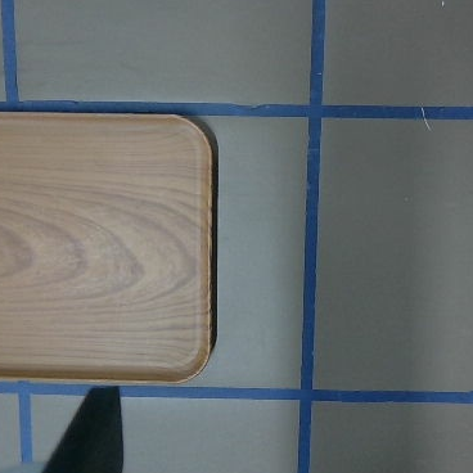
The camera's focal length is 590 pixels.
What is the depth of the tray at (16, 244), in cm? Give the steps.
Actual size ≈ 22.3 cm
Opposite edges: (23, 377), (27, 113)
Size in the image = √((27 − 23)² + (377 − 113)²) = 264 px
Distance = focal length × actual size ÷ size in the image = 590 × 22.3 ÷ 264 = 49.8 cm
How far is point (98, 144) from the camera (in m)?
0.476
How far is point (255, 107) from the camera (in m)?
0.473
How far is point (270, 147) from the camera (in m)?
0.477
